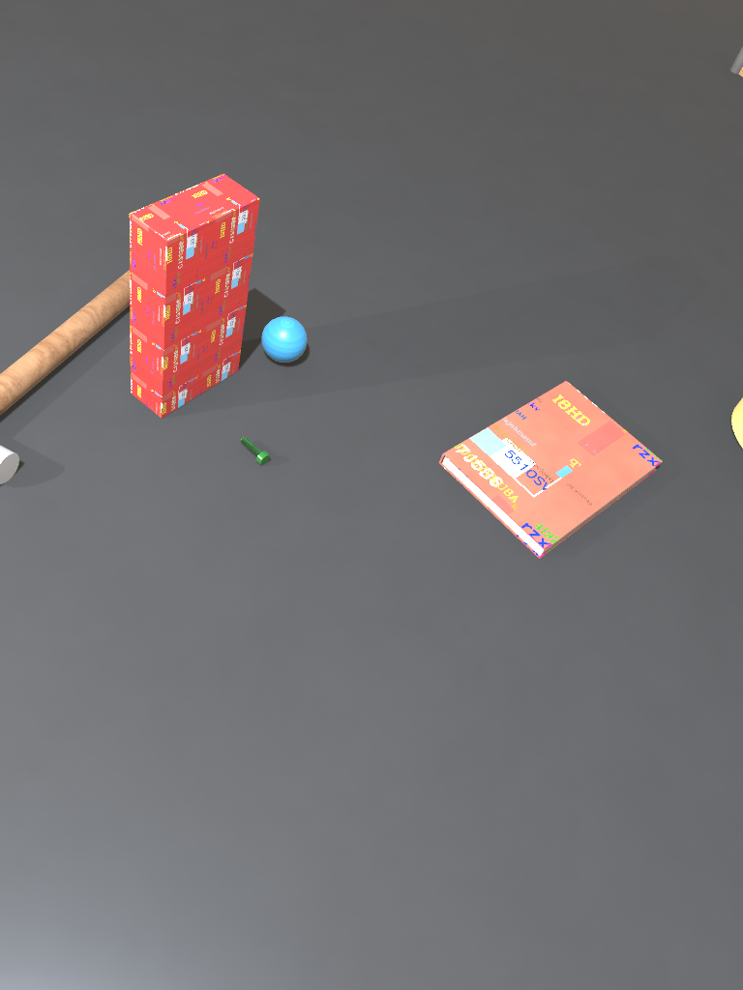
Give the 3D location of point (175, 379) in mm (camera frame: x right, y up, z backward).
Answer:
(-165, 98, -724)

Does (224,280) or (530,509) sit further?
(530,509)

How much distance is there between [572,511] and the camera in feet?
2.496

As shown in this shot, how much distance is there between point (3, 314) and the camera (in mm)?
782

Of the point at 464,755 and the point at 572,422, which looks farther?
the point at 572,422

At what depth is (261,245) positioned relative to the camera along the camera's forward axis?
92.6cm

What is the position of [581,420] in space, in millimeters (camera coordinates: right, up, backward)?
(206, 73, -839)

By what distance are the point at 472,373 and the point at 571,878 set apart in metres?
0.482

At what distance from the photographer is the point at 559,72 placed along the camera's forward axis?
136.5 cm

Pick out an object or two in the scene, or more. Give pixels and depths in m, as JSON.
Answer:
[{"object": "box", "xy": [189, 290], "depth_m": 0.661}, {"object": "bolt", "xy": [255, 451], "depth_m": 0.734}]

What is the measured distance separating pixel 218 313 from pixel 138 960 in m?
0.473

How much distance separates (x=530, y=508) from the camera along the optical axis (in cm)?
75.3

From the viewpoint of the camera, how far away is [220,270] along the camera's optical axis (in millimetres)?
677

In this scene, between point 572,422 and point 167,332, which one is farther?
point 572,422

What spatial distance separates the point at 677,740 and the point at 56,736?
451 mm

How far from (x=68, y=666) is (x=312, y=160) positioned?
0.716 meters

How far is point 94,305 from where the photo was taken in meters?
0.778

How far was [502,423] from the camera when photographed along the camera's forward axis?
812 millimetres
